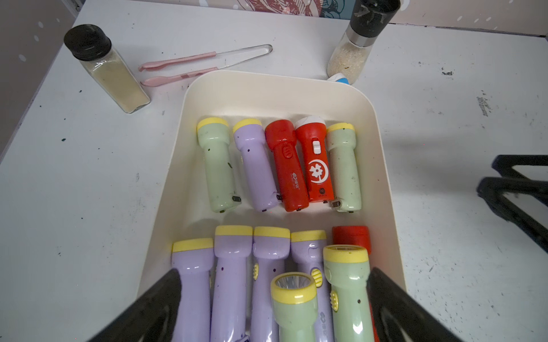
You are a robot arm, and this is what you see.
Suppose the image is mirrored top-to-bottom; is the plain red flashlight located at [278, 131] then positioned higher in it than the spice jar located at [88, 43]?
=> yes
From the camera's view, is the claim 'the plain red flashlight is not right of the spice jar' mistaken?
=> yes
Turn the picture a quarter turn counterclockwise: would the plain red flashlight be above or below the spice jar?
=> above
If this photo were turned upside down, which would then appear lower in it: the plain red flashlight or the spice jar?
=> the spice jar
